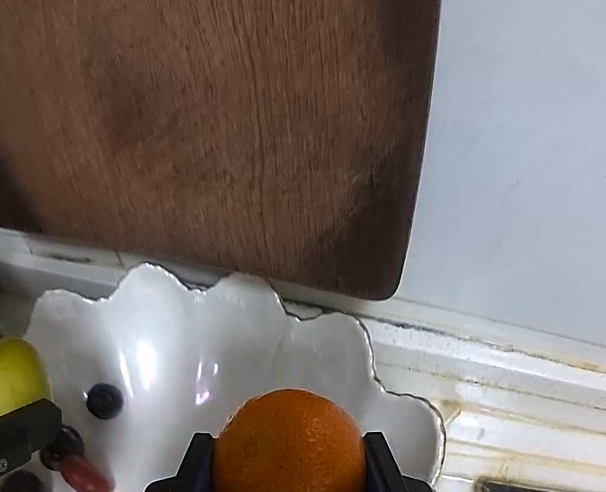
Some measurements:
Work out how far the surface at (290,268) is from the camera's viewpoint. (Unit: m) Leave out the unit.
0.184

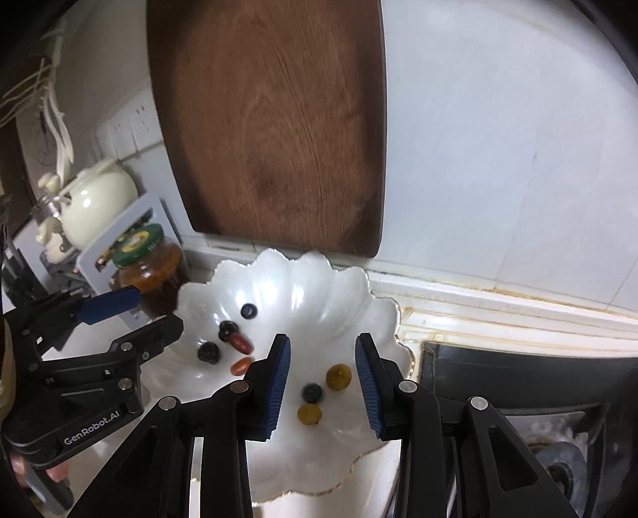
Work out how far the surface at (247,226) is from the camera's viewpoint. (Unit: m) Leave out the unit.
0.283

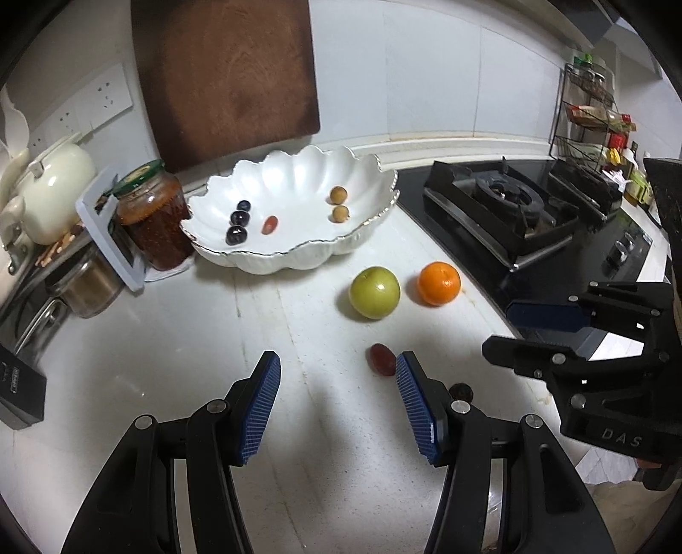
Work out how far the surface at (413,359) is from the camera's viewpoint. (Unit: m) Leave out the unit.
0.108

